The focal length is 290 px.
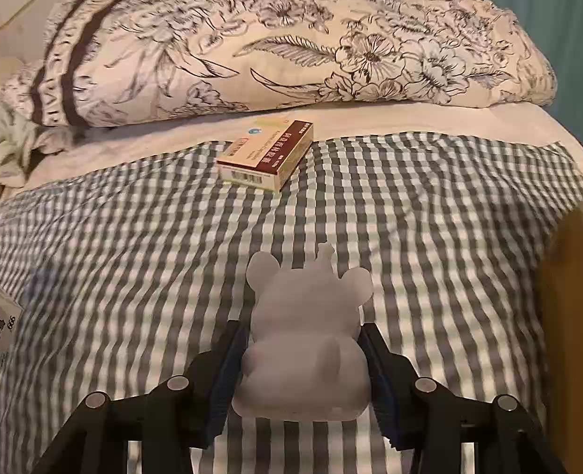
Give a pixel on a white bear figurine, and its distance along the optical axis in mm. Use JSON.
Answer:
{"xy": [304, 337], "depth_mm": 88}

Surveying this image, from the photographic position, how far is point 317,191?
0.922ft

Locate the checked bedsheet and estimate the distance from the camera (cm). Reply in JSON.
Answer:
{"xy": [160, 229], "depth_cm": 27.7}

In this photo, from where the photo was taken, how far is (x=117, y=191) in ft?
1.061

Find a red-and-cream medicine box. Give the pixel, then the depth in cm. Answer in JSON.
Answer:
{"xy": [266, 156], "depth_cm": 28.8}

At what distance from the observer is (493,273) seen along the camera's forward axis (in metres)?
0.204

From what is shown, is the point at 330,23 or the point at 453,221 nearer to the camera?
the point at 453,221

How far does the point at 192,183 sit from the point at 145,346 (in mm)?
186

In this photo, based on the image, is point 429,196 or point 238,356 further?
point 429,196

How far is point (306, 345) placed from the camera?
8.5 cm

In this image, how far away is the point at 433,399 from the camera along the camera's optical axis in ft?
0.200

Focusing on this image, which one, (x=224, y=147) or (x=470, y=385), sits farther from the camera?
(x=224, y=147)

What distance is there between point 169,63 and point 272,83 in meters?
0.144

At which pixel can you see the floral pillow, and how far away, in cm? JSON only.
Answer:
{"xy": [302, 41], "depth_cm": 32.5}

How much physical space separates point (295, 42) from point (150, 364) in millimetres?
395

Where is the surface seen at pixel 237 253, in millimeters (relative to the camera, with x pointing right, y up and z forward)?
(-46, -14, 245)

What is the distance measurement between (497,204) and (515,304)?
0.112 m

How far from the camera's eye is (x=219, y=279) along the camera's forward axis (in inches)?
9.13

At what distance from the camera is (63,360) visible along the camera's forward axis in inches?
7.31

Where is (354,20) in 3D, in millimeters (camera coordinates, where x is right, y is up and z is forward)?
(90, 325, 338)

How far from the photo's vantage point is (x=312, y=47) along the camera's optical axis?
0.328 metres
